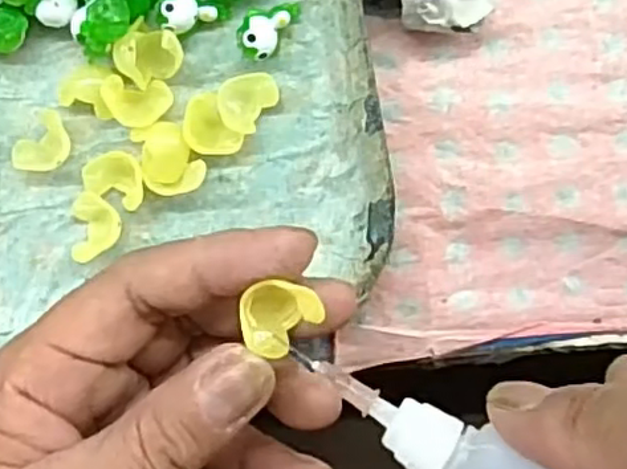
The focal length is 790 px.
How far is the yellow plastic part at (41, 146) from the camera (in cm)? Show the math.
Edges: (44, 111), (44, 173)
Real size ≈ 2.2 cm
Size in the image = 173 - 111 = 62 px
Depth = focal length * real size / size in the image = 790 * 2.2 / 62 = 28.0 cm
